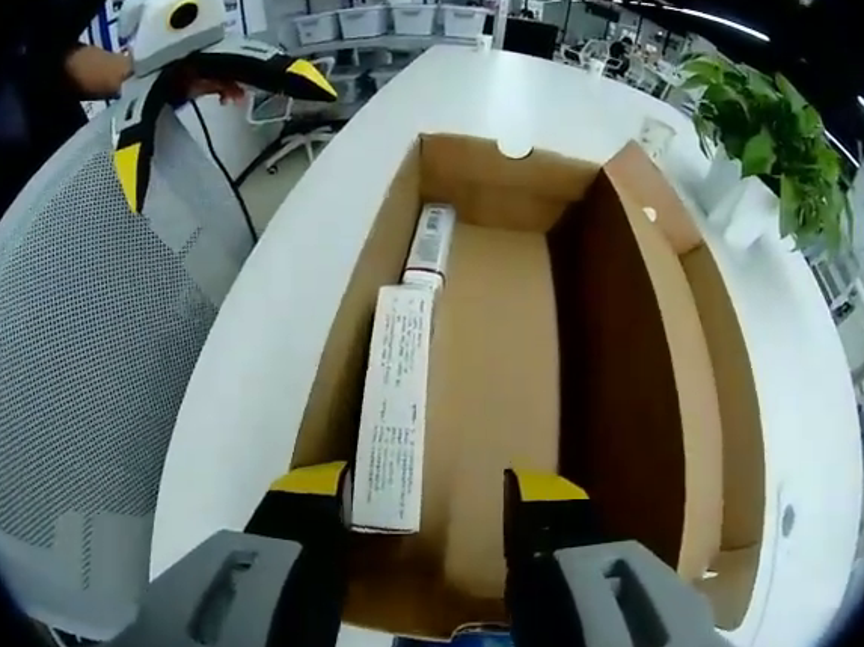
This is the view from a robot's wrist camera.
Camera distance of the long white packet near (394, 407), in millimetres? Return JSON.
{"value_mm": 131}
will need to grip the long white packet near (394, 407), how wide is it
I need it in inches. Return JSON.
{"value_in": 1.0}
